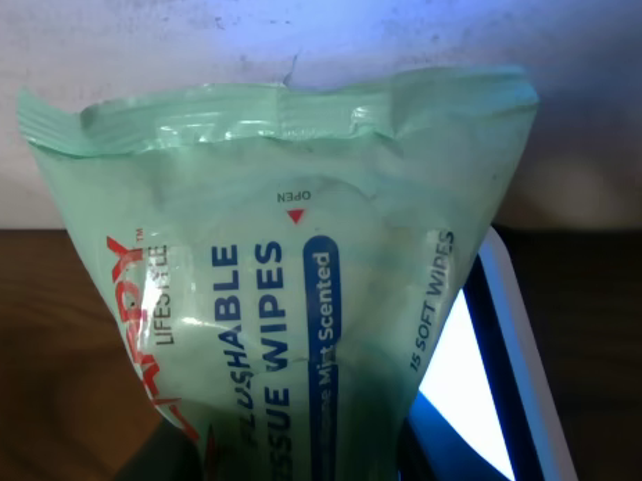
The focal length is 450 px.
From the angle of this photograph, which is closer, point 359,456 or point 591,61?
point 359,456

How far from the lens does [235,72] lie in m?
0.139

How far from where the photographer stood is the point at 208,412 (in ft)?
0.217

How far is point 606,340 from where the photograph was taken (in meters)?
0.182

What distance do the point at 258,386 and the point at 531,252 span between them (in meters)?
0.173

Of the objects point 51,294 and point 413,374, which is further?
point 51,294

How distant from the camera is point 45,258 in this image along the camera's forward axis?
0.297m

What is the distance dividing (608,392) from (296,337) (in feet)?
0.523

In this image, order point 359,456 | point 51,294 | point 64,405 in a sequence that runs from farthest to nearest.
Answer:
point 51,294
point 64,405
point 359,456

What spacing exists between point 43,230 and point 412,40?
0.979 ft

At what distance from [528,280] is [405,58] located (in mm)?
120

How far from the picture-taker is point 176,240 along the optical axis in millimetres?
68

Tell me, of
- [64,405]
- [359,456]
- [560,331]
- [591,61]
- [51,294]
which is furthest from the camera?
[51,294]

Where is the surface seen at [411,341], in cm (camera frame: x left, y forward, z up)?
(-1.4, 7.1, -1.6)

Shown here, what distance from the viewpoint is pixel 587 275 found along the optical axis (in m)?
0.194

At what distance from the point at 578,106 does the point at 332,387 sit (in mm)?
115

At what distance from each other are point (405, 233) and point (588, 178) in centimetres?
12.5

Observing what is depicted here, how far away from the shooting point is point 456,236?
74 millimetres

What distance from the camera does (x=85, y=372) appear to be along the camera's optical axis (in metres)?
0.247

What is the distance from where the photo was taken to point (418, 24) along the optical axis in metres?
0.115

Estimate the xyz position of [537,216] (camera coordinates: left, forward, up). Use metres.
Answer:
(-0.091, 0.196, 0.010)

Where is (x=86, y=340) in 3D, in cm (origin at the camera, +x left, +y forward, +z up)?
(13.9, 25.6, -5.9)

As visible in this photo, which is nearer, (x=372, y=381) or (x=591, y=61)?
(x=372, y=381)
